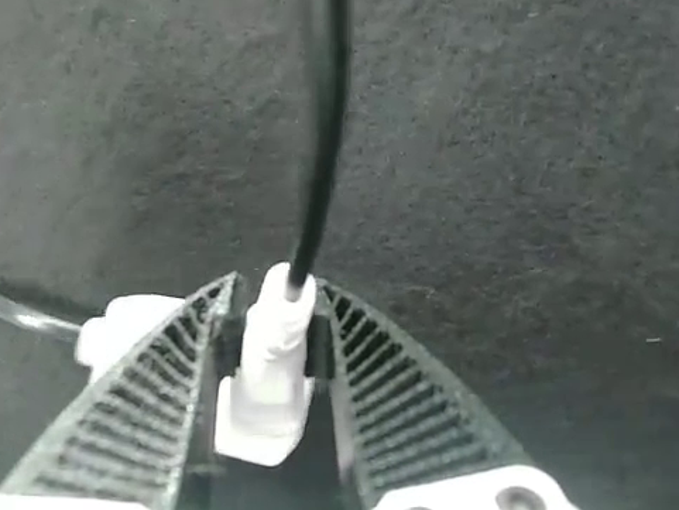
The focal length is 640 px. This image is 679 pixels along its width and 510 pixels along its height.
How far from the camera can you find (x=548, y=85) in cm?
14.3

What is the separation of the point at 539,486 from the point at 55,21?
171mm

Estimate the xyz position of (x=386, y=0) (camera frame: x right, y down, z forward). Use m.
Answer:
(0.011, -0.062, 0.153)

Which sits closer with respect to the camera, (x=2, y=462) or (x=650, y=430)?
(x=650, y=430)

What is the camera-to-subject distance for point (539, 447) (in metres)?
0.14

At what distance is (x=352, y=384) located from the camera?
10.2 centimetres

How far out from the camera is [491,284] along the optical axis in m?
0.14

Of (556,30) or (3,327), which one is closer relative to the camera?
(556,30)

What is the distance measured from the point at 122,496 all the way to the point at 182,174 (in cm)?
9.9

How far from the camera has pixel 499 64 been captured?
0.15 m

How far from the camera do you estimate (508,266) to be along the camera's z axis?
0.473 feet

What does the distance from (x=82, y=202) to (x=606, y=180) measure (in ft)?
0.43

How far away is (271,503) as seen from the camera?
156mm

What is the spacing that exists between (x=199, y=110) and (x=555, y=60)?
88 mm

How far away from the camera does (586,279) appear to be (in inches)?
5.51

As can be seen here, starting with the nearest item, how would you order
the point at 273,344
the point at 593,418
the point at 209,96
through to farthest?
the point at 273,344 → the point at 593,418 → the point at 209,96

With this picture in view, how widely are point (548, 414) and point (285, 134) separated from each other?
8.8 cm

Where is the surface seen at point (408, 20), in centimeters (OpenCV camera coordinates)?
(1.7, -5.6, 15.2)

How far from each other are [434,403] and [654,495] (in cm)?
7.0

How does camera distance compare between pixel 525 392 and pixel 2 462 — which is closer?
pixel 525 392

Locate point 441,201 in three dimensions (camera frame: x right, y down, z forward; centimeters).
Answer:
(2.3, -1.2, 14.8)

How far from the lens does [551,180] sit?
0.467 ft

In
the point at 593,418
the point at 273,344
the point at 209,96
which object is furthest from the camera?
the point at 209,96
